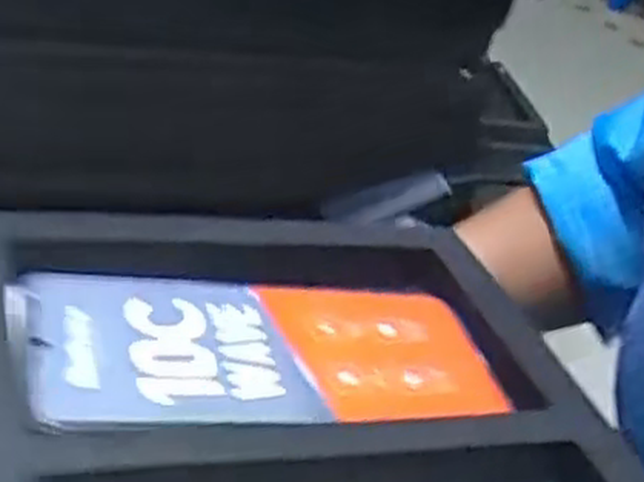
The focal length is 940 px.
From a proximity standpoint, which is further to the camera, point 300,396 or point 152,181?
point 152,181

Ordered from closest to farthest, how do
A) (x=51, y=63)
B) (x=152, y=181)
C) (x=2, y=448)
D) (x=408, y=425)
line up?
(x=2, y=448) → (x=408, y=425) → (x=51, y=63) → (x=152, y=181)

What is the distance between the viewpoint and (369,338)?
0.363 meters

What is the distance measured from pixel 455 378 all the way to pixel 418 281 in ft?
0.194

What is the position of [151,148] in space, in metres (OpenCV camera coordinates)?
(-0.104, -0.057, 0.568)

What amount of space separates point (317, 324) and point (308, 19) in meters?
0.269

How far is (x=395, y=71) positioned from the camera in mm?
604

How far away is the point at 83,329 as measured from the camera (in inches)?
12.74

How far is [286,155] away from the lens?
0.600 metres

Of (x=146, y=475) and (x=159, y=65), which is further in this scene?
(x=159, y=65)

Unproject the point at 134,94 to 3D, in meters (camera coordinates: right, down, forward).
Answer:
(-0.109, -0.086, 0.543)

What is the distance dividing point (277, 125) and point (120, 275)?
0.835 ft

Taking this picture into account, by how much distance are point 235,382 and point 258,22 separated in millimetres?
289

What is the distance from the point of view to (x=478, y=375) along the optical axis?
1.172 feet

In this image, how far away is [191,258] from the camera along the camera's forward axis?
373 millimetres

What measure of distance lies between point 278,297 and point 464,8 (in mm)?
332

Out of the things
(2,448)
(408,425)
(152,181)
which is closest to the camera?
(2,448)

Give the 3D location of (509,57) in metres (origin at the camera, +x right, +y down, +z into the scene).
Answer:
(0.124, -0.122, 0.628)

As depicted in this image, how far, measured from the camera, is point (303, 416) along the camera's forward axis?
31.8 cm

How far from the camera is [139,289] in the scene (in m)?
0.351

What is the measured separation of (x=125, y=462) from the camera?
272 millimetres

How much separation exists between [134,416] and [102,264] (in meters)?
0.081

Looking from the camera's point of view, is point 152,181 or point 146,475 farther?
point 152,181
